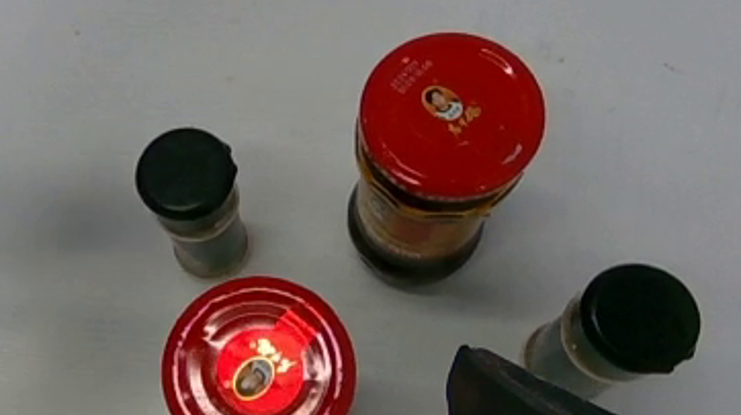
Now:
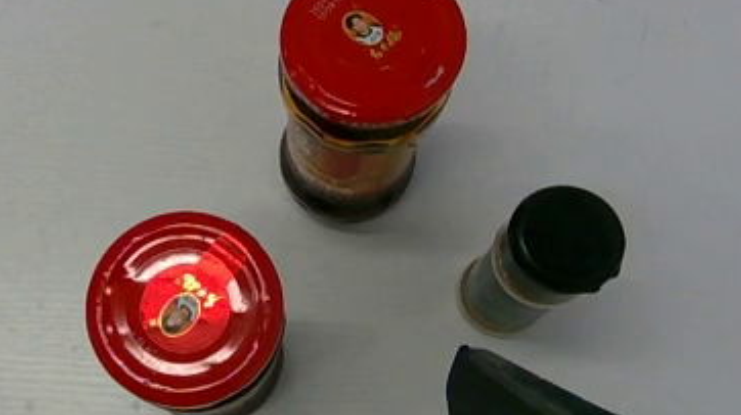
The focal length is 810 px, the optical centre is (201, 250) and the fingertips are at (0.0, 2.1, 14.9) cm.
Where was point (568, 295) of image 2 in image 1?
[638, 374]
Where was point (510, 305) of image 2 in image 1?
[574, 375]
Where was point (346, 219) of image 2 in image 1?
[412, 281]
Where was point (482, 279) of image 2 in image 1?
[547, 347]
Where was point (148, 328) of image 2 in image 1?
[222, 390]
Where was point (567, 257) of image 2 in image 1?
[641, 338]
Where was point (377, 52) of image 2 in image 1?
[456, 127]
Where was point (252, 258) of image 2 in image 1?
[327, 325]
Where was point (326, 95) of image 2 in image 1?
[402, 166]
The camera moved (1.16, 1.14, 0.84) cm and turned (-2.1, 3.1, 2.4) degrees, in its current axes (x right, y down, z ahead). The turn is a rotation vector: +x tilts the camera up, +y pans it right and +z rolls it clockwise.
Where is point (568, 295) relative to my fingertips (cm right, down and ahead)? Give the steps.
Same point in image 1: (638, 374)
Lens distortion: small
Without the rotation = (638, 374) rotated by (2.1, -3.1, -2.4) degrees = (585, 324)
Shift in y = 324 - 295 = 29 px
Pixels from centre = 324 - 250 = 74 px
Depth = (focal length * move down - pixels from centre * move ahead) / shift = (810 * 1.14 - 74 * 0.84) / 29 = (923.4 - 62.16) / 29 = 861.24 / 29 = 29.7 cm
Right of the camera: about 13.6 cm
Down from the camera: about 1.7 cm
From the fingertips = (right, down, depth) - fingertips = (13.6, 1.7, 29.7) - (0.0, 2.1, 14.9) = (13.6, -0.4, 14.8) cm
Would the fingertips close on that exact spot? no
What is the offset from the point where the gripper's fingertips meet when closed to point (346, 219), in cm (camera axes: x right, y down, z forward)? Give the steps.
Same point in image 1: (412, 281)
Lens distortion: small
Without the rotation = (412, 281) rotated by (2.1, -3.1, -2.4) degrees = (366, 243)
Shift in y = 243 - 219 = 24 px
Pixels from centre = 243 - 250 = -7 px
Depth = (focal length * move down - pixels from centre * move ahead) / shift = (810 * 1.14 - (-7) * 0.84) / 24 = (923.4 - (-5.88)) / 24 = 929.28 / 24 = 38.7 cm
Right of the camera = (x - centre x) * depth / focal length = (346 - 201) * 38.7 / 810 = 6.9 cm
Down from the camera = (y - centre y) * depth / focal length = (219 - 250) * 38.7 / 810 = -1.5 cm
From the fingertips = (right, down, depth) - fingertips = (6.9, -1.5, 38.7) - (0.0, 2.1, 14.9) = (6.9, -3.6, 23.8) cm
Would the fingertips close on that exact spot? no
